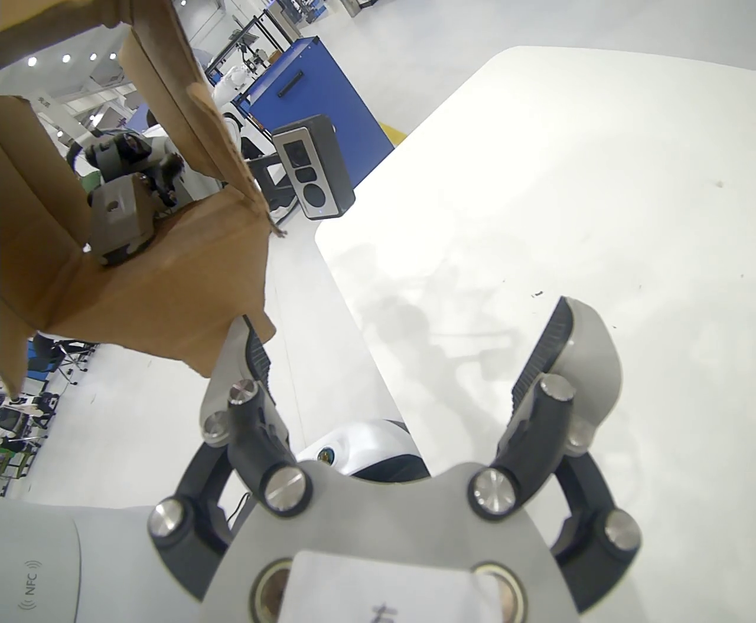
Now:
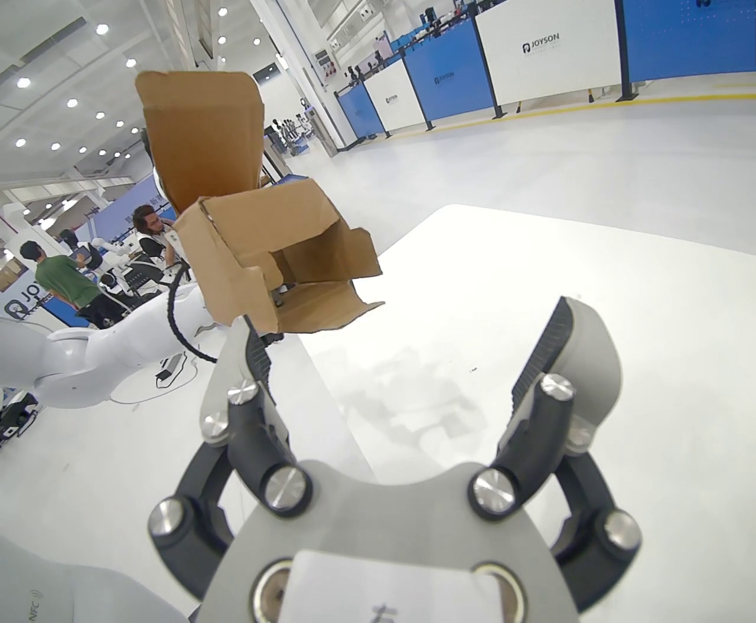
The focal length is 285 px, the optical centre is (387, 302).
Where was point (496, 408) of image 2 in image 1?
hidden
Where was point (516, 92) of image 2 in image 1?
out of view
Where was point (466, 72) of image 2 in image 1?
out of view
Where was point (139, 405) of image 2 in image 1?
hidden
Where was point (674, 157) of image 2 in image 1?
out of view
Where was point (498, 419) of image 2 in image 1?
hidden
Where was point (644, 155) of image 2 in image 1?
out of view
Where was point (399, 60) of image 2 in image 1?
out of view
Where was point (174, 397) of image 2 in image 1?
hidden
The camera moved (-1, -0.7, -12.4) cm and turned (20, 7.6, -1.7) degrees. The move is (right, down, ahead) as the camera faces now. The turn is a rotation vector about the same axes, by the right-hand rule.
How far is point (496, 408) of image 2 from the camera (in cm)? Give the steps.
Same point in image 1: hidden, so can't triangulate
Estimated depth ≈ 38.8 cm
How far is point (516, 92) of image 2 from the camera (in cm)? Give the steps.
Same point in image 1: out of view, so can't triangulate
Estimated depth ≈ 304.7 cm
